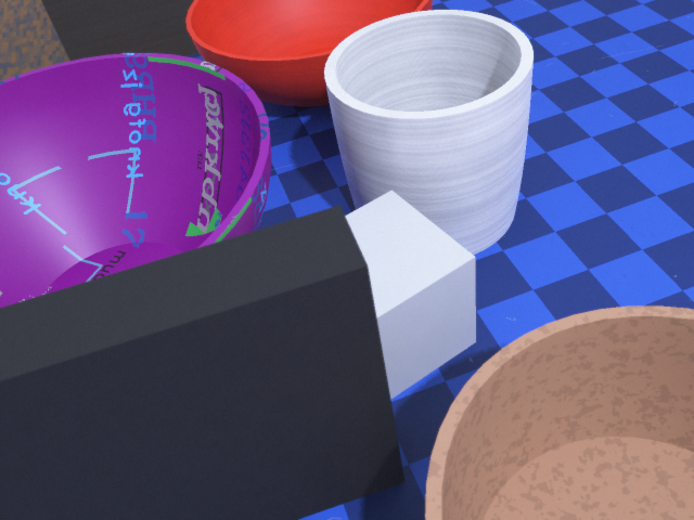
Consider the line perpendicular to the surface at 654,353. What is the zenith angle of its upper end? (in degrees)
Approximately 87°
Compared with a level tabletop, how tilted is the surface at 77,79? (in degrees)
Approximately 81°
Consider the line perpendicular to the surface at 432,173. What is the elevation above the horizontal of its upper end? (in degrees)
Approximately 2°
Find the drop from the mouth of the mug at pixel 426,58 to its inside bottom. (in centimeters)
Approximately 7.9 cm
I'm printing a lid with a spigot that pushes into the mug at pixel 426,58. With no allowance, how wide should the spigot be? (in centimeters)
Approximately 7.7 cm
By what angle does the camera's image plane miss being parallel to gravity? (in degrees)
Approximately 45°
